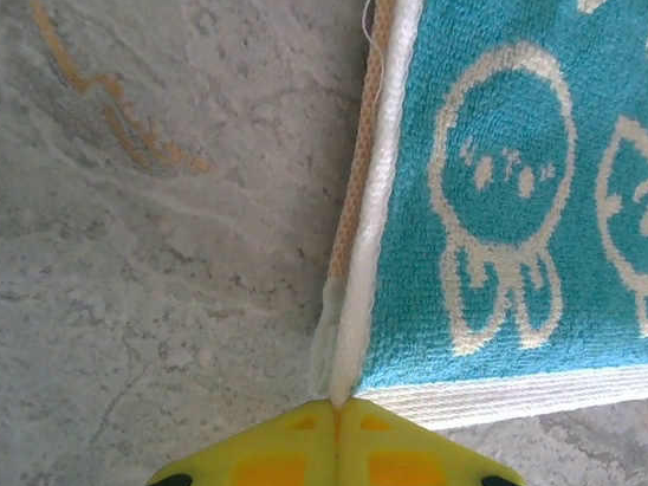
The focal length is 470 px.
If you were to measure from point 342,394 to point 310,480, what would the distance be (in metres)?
0.03

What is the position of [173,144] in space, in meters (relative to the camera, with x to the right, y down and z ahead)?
(-0.025, -0.016, 0.077)

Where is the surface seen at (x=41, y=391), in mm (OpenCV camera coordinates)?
(-46, 24, 75)

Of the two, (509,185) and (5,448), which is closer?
(5,448)

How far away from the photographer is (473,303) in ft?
0.32

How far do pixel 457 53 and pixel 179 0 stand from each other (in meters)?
0.05

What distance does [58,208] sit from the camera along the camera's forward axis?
0.07 meters

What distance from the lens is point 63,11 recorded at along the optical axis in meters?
0.07

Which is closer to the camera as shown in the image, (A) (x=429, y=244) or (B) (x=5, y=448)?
(B) (x=5, y=448)

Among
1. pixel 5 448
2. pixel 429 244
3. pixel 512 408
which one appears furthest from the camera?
pixel 512 408

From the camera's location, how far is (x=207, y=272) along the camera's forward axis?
3.31 inches

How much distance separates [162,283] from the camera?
0.08 metres

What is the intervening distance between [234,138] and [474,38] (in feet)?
0.17

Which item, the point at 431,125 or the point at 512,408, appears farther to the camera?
the point at 512,408

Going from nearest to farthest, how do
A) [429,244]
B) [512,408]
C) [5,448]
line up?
[5,448], [429,244], [512,408]

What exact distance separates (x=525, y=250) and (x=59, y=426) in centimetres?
10.0

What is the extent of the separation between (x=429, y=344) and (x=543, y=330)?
0.03 meters

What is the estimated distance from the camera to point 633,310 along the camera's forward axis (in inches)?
4.95

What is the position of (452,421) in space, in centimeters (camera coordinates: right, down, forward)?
(3.0, 4.2, 10.8)

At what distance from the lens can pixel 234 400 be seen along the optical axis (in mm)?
92

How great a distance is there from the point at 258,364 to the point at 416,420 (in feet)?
0.13

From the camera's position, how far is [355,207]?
0.09 metres

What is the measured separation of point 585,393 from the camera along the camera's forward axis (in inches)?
5.04
